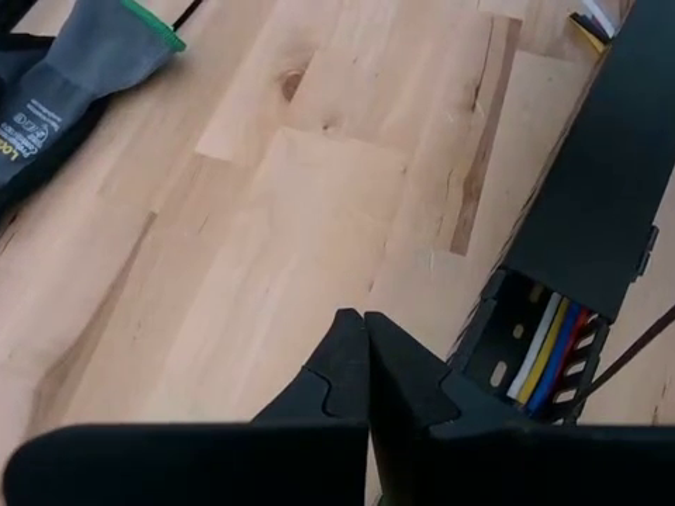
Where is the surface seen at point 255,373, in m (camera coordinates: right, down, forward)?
(-0.041, 0.060, 0.224)

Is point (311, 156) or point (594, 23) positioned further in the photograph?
point (594, 23)

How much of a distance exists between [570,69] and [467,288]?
0.593 feet

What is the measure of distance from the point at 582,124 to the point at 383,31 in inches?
6.43

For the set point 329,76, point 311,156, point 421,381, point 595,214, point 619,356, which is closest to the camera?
point 421,381

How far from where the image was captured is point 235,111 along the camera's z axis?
0.29m

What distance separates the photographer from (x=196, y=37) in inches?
12.74

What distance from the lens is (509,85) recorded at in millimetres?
305

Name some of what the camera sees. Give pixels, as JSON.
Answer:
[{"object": "cables", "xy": [546, 349]}]

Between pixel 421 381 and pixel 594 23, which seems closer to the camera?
pixel 421 381

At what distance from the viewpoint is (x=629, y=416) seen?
0.22 meters

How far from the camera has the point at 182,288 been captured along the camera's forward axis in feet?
0.80

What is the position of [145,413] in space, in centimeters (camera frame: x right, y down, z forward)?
(-9.3, 7.8, 21.6)

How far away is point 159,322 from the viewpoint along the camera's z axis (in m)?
0.23

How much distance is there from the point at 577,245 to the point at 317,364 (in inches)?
6.51

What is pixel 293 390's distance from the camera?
6.7 centimetres

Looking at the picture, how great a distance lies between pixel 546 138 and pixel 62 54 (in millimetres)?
314

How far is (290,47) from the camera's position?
0.32 meters
